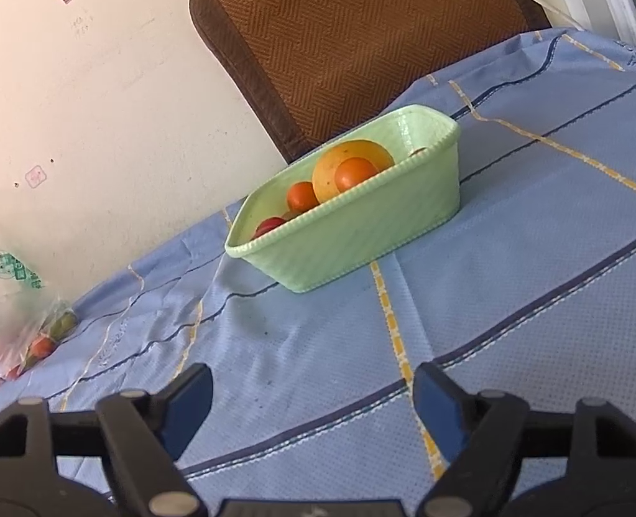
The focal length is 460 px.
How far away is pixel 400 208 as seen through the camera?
0.277m

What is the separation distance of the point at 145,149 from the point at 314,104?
22.5 cm

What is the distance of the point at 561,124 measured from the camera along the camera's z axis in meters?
0.318

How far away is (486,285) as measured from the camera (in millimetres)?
217

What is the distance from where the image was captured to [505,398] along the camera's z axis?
0.092 meters

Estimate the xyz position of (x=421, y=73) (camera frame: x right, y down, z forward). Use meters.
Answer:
(0.124, -0.220, 0.512)

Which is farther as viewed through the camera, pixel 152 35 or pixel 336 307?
pixel 152 35

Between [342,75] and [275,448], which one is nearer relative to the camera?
[275,448]

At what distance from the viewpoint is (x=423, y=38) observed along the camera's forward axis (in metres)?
0.494

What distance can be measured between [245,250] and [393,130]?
19.6 centimetres

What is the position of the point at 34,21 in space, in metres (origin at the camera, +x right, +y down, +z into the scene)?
(-0.374, -0.316, 0.473)

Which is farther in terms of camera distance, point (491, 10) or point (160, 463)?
point (491, 10)

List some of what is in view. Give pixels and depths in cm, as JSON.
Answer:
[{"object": "pale green basket", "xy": [352, 237], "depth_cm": 28.4}, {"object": "large yellow-orange fruit", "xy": [326, 172], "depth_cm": 32.6}]

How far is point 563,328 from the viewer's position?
169mm

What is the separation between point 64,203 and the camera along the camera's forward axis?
0.587 metres

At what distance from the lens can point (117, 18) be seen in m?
0.484

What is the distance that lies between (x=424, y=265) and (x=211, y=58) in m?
0.401

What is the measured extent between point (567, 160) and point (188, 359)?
0.296 metres
